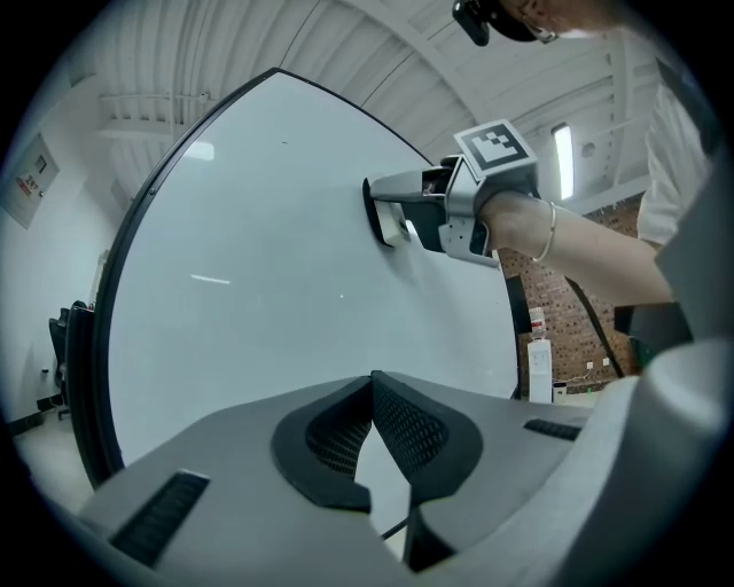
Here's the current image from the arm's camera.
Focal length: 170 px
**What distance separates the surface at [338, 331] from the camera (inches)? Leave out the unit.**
6.5

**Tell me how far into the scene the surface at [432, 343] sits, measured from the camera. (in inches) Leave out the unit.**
10.0

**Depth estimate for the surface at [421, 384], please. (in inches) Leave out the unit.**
3.5

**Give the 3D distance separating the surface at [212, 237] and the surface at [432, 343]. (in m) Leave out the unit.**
0.296

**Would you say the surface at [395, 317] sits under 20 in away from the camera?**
yes

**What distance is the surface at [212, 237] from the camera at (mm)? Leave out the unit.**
110

